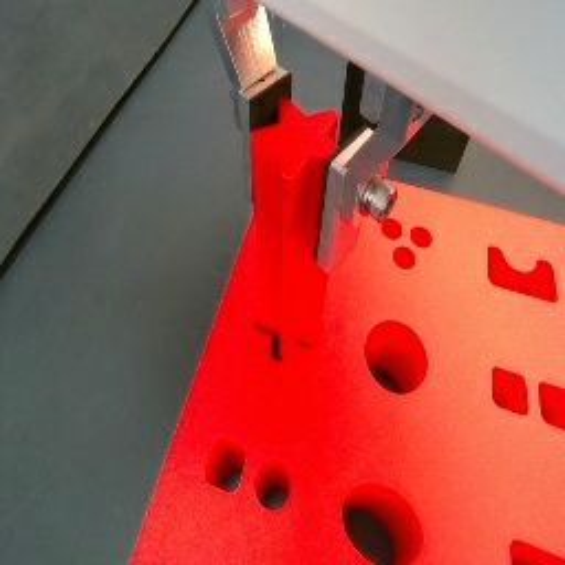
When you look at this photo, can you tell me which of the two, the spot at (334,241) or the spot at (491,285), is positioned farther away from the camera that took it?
The spot at (491,285) is further.

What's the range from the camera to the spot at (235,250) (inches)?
That's 11.7 inches.

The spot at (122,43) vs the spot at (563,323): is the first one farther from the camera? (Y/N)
Y

